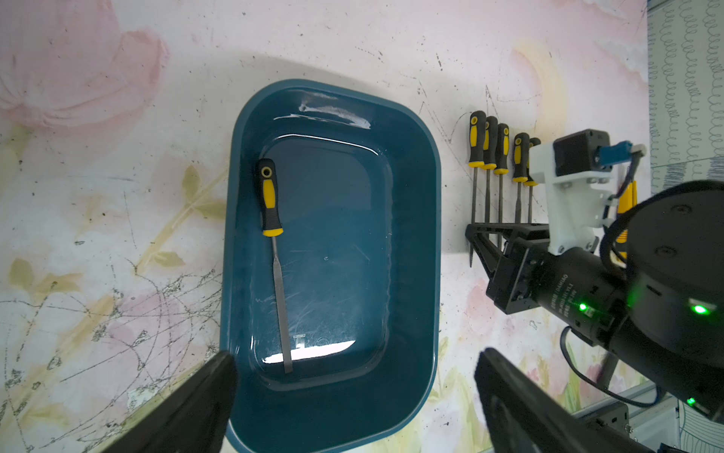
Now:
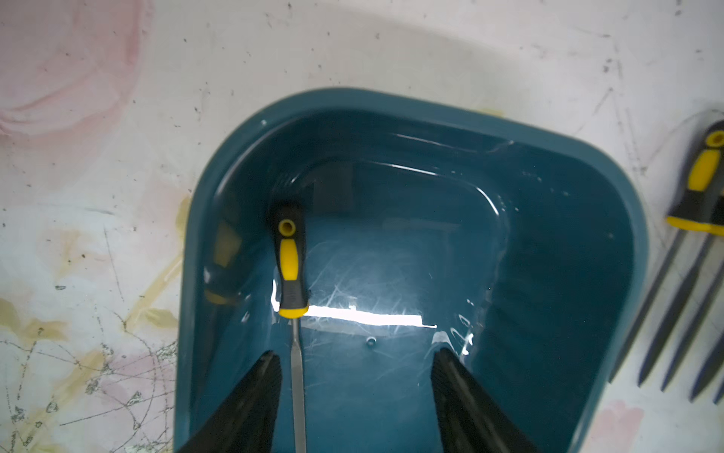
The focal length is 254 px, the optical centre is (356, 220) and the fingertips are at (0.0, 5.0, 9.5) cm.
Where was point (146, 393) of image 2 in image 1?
[151, 330]
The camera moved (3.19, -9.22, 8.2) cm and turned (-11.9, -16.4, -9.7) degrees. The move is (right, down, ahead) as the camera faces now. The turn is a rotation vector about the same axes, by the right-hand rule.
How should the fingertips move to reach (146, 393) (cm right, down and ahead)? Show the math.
Same point in image 1: (151, 330)
Lens distortion: small
Without the rotation = (151, 330) rotated by (11.9, 16.4, 9.7) degrees = (249, 237)
Shift in y = 237 - 393 = -156 px
Pixels from centre = 237 - 220 = 17 px
Depth = (focal length × move down - pixels from centre × move ahead) / shift = (254 × (-9.22) - 17 × 8.2) / (-156) = (-2341.88 - 139.4) / (-156) = -2481.28 / (-156) = 15.9 cm
Right of the camera ≈ -13.2 cm
Down from the camera ≈ 10.2 cm
Offset = (right, down, depth) - fingertips = (-13.2, 10.2, 15.9) - (0.0, 5.0, 9.5) = (-13.2, 5.2, 6.4) cm
Between the fingers? no
